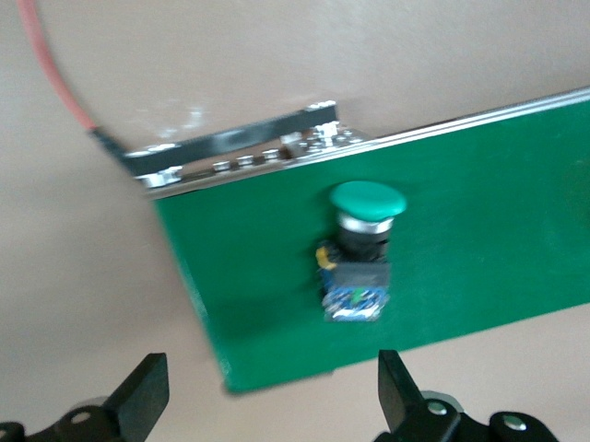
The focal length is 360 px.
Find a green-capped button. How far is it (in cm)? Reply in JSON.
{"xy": [370, 202], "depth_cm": 19.8}
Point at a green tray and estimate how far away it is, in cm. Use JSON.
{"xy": [490, 252], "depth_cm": 23.3}
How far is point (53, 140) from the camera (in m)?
0.243
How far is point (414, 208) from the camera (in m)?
0.216
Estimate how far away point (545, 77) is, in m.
0.269
